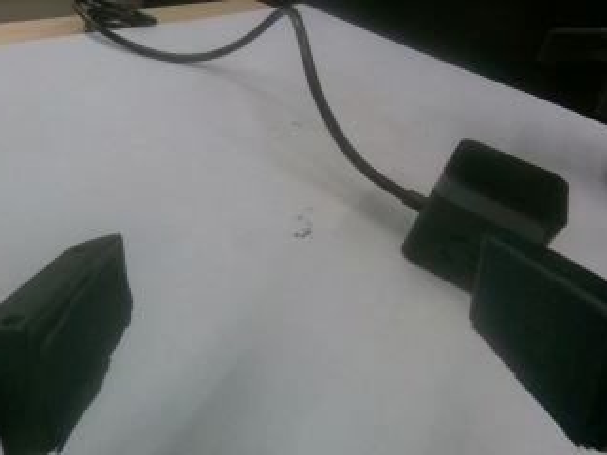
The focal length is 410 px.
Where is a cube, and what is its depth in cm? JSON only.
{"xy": [494, 203], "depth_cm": 19.5}
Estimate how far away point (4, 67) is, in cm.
31.7
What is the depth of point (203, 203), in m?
0.243
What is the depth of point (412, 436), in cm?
16.2
